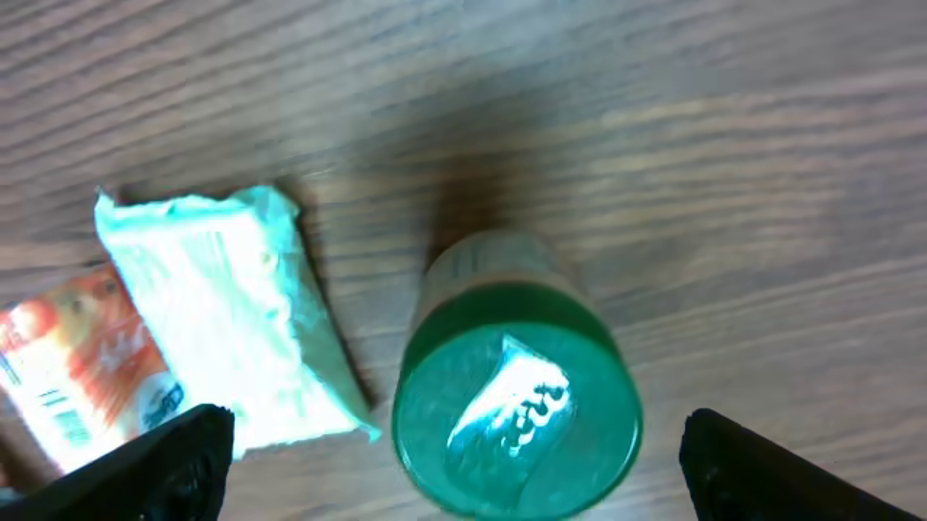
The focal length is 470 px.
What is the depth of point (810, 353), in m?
0.20
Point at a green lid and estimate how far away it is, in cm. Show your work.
Pixel: (519, 418)
Edge pixels: (396, 400), (638, 400)
Size in pixels = 638 - 396 = 242 px
Real size ≈ 5.8 cm
Distance = focal length * real size / size in pixels = 470 * 5.8 / 242 = 11.3 cm
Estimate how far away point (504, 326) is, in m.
0.11
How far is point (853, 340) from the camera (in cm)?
20.2
